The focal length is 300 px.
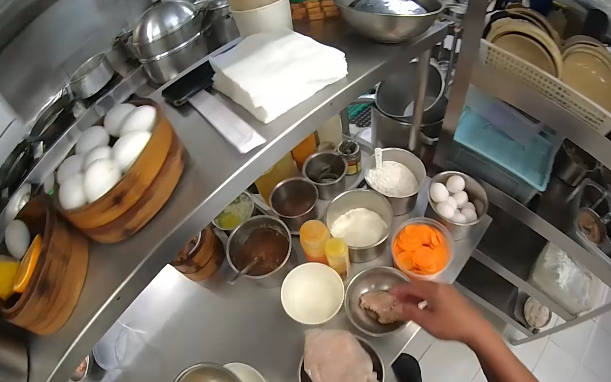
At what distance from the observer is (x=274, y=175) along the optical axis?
0.767m

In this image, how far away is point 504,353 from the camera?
0.990 feet

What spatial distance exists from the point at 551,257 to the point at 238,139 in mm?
1108

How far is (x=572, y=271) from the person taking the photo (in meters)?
0.778

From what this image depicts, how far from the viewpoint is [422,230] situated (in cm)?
65.6

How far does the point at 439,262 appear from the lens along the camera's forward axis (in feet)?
2.039

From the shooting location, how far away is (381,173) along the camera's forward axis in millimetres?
765

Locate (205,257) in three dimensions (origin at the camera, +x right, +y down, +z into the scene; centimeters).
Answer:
(-25.0, 16.0, 70.6)

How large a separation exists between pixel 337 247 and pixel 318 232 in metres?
0.050

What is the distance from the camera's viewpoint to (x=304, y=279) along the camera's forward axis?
645 mm

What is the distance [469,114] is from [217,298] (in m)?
0.854

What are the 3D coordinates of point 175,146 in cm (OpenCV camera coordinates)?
(-14.4, -5.1, 30.8)

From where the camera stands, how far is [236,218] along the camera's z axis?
764mm

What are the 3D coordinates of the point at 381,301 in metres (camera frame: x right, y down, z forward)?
(0.168, 0.246, 0.624)

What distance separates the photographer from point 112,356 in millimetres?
626
